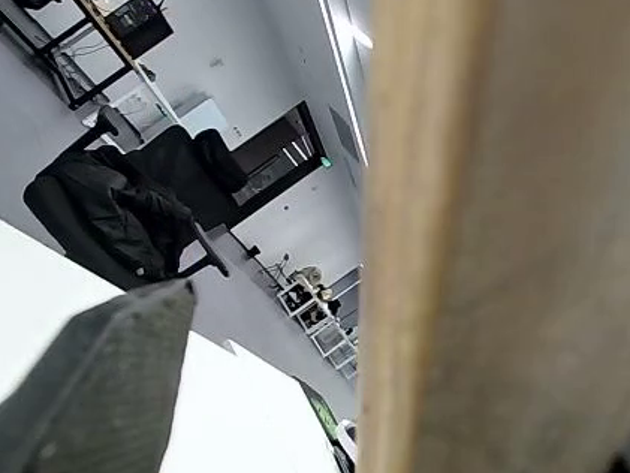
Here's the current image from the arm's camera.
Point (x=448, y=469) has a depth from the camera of 5.3cm.
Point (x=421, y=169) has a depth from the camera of 4.4cm.
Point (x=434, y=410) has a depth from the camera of 5.0cm.
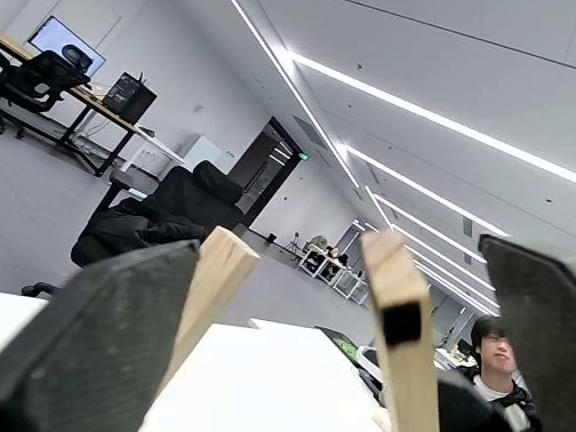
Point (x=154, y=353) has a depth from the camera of 7.3cm.
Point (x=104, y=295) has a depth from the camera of 6.1cm.
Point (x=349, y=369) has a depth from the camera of 97.6cm.
